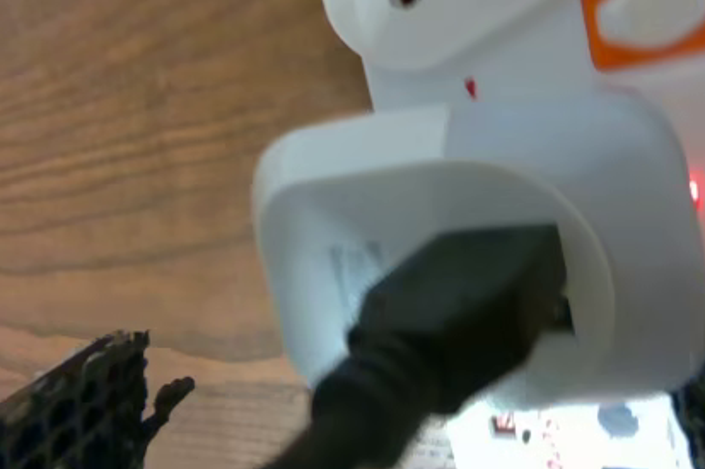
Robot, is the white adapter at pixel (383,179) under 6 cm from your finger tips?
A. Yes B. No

A

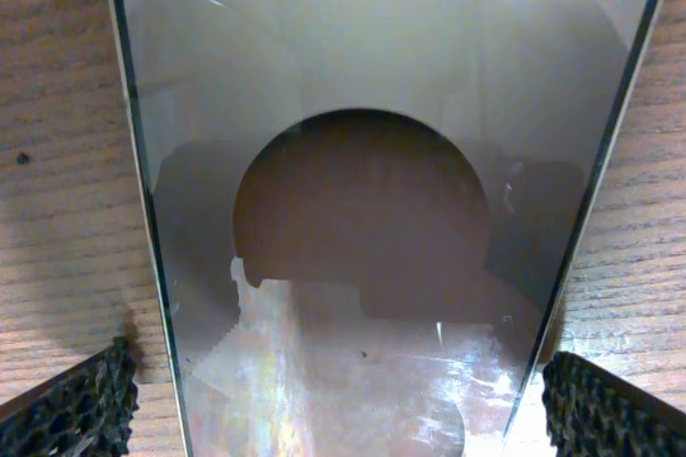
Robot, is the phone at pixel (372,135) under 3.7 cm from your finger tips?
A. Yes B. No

B

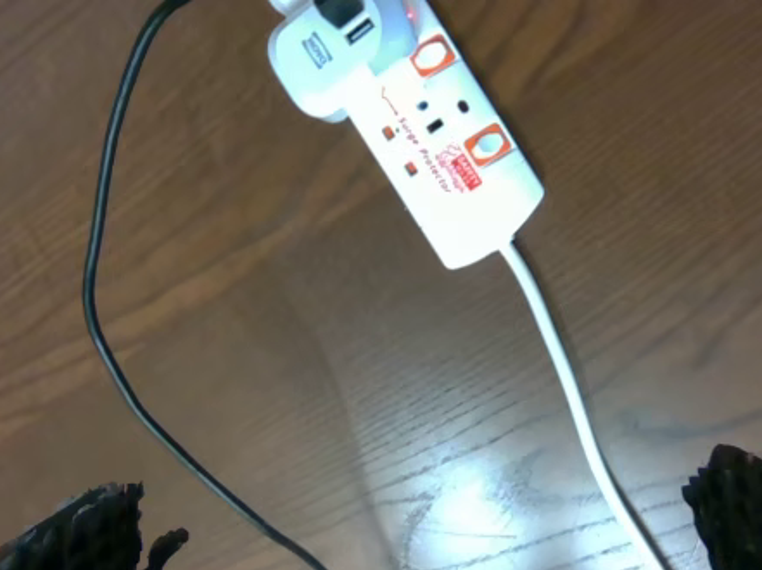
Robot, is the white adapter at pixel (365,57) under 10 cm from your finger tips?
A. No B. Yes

A

